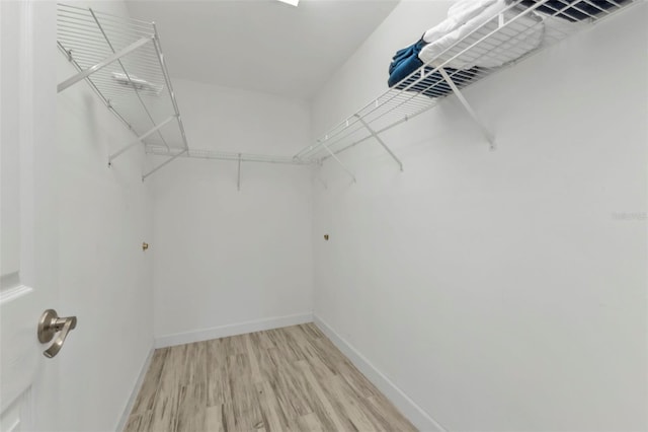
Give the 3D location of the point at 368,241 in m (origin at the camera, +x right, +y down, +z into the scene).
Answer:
(0.34, 0.20, 2.02)

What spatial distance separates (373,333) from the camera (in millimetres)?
1960

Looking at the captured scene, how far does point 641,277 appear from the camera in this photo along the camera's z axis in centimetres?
76

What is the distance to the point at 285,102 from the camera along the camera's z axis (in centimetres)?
292

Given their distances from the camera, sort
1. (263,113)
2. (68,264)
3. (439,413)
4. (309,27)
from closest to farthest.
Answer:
(68,264), (439,413), (309,27), (263,113)

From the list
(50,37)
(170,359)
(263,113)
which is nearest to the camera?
(50,37)

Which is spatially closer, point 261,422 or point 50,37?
point 50,37

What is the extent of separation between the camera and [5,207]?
1.43ft

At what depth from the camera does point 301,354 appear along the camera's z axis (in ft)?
7.55

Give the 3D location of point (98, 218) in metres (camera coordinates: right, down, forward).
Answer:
(-1.06, 0.01, 1.22)

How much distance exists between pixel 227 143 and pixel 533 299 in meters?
2.67

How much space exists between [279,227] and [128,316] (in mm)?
1548

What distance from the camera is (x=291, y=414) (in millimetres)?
1626

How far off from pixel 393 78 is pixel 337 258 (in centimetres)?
167

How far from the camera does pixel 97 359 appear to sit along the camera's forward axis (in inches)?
47.1

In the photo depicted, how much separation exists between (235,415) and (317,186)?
6.83 ft

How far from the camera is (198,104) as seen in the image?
257 centimetres

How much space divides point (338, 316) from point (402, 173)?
58.8 inches

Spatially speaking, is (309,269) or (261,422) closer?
(261,422)

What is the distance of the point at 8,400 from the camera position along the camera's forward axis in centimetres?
42

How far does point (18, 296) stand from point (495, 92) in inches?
63.2

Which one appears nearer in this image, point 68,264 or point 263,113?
point 68,264

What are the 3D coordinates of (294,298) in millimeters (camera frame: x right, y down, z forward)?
(-339, 937, 2941)
